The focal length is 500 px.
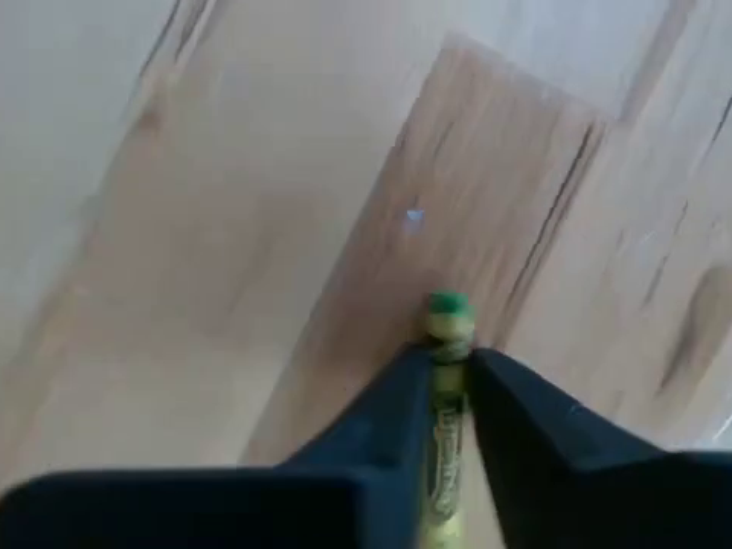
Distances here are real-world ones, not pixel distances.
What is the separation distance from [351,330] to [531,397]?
0.146ft

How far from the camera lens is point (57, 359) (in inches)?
4.29

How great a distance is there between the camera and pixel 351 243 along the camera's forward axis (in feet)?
0.346

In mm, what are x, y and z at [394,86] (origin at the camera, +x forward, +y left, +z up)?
(102, -6, 39)

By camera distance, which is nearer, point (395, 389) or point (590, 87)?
point (395, 389)

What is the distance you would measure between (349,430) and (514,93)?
0.076 meters

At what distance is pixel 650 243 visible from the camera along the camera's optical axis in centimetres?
10.5

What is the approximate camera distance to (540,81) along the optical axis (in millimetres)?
101

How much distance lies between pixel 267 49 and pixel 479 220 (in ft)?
0.183

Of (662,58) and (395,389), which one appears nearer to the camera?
(395,389)

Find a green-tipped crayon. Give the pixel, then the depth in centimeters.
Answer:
[444,380], 9.8 centimeters

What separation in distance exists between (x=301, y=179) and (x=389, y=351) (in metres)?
0.041

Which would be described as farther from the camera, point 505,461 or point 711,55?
point 711,55

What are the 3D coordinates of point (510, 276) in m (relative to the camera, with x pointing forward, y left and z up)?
(0.106, -0.032, 0.000)

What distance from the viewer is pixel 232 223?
0.105m

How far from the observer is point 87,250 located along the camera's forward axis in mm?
106

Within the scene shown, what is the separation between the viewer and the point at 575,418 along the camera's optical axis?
2.61 inches

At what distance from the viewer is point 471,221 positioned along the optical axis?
105 millimetres
